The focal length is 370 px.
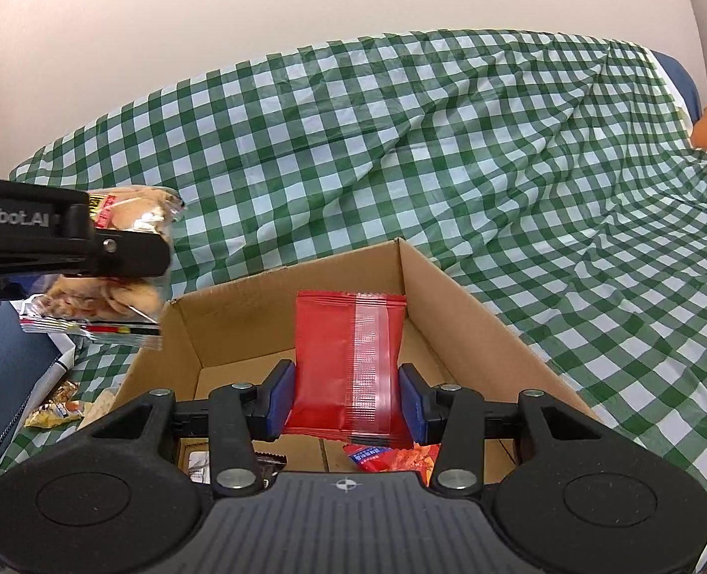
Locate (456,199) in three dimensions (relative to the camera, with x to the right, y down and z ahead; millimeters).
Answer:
(182, -154, 632)

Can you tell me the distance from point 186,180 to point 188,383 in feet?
1.265

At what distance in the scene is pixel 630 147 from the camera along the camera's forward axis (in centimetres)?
68.9

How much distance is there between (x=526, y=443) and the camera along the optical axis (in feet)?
0.234

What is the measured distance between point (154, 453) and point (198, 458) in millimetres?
270

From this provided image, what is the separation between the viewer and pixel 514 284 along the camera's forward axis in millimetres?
527

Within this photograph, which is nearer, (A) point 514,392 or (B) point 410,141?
(A) point 514,392

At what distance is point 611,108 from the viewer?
0.685 meters

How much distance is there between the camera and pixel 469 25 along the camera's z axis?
656mm

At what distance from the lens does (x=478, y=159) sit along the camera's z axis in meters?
0.650

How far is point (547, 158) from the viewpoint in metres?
0.642

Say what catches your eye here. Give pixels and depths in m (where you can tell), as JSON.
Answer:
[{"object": "red packet", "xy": [346, 362], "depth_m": 0.141}, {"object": "dark wrapper", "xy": [270, 464]}, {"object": "blue label", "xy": [385, 456]}, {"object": "open cardboard box", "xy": [476, 326], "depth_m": 0.269}]

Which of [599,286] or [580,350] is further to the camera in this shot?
[599,286]

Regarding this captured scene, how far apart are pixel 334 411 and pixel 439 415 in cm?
5.2

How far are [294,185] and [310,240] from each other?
0.324 ft

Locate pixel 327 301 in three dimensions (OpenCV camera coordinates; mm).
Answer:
(-11, 6, 154)

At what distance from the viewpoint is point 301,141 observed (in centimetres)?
61.7

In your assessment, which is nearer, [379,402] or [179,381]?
[379,402]
